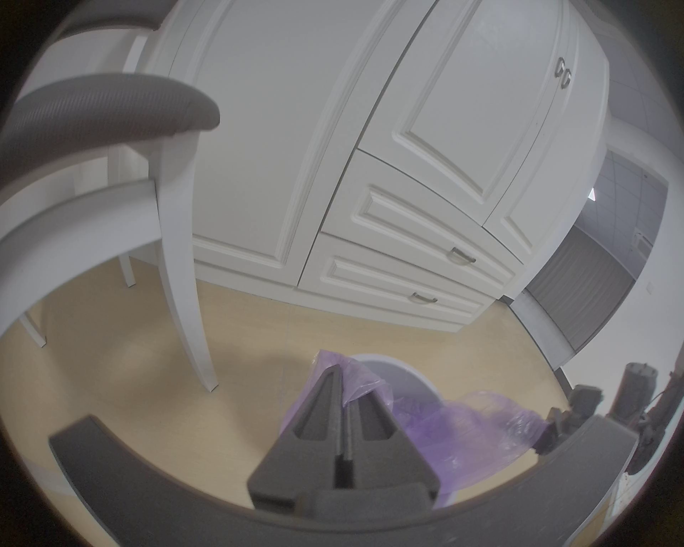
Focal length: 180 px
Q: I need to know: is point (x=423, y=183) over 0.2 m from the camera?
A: yes
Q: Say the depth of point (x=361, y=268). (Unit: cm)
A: 48.1 cm
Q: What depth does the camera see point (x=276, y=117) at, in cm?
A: 24.8 cm
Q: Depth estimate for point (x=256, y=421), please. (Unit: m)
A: 0.278 m
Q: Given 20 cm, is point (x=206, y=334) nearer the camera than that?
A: no
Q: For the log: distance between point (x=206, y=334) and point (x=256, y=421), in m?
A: 0.227 m
